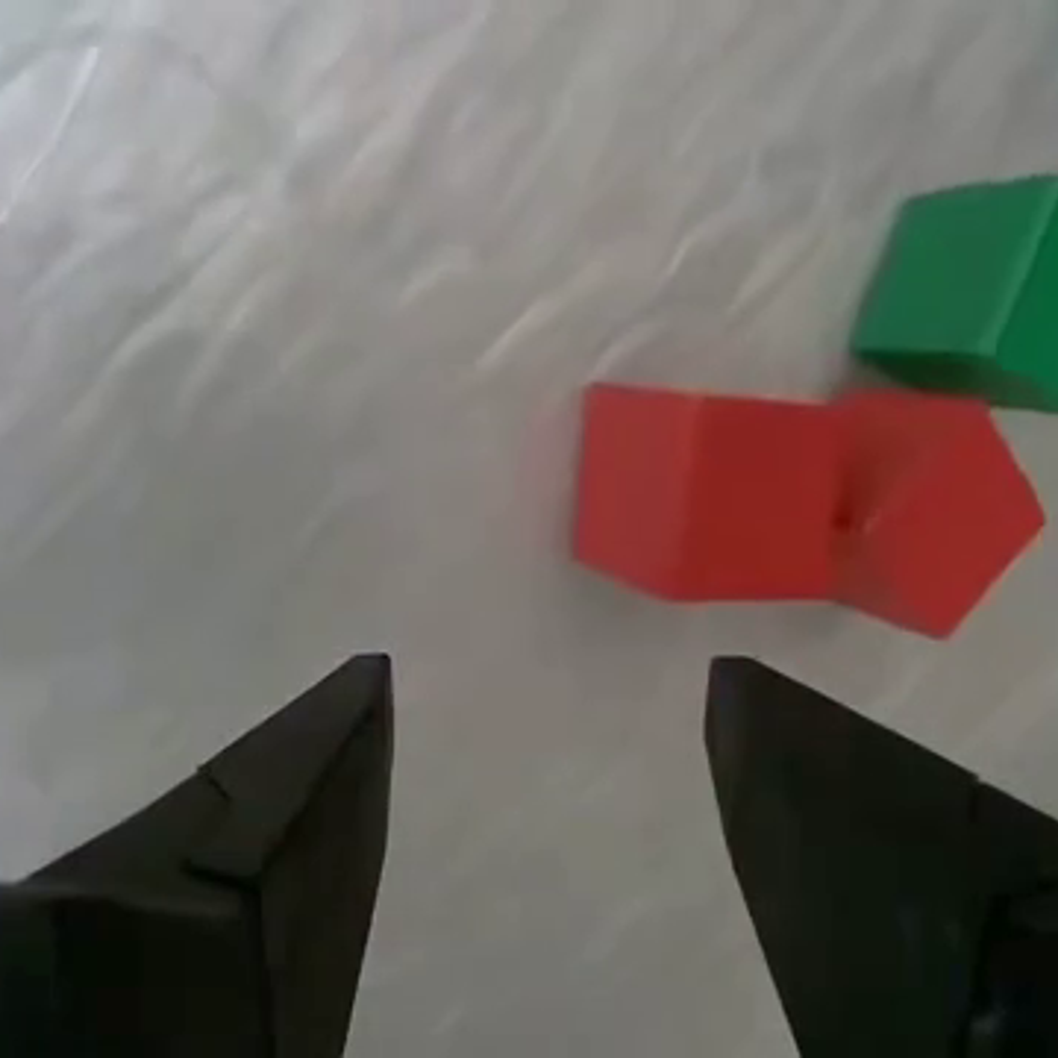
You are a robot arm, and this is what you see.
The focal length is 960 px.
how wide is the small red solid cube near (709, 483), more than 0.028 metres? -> Yes
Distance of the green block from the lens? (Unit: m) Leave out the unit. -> 0.150
